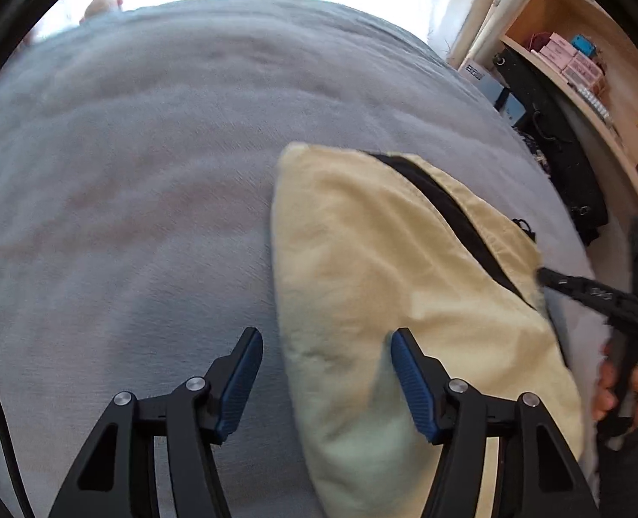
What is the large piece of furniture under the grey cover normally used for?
Sleeping or resting
Find the depth of the grey blanket at column 132, row 169. Roughly is fine.
17 cm
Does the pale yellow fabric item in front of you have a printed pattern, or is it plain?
Plain, no printed pattern
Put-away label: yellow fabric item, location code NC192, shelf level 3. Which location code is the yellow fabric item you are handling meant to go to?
NC192
distance point column 523, row 156 and point column 179, row 65
Roughly is fine.
68 cm
Estimate how far from the lens point column 179, row 65 is. Roughly is fine.
23 cm
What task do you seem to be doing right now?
Handling a yellow fabric item
Estimate the distance that separates the grey blanket at column 132, row 169 and point column 268, row 411. Roughly is fine.
20 cm
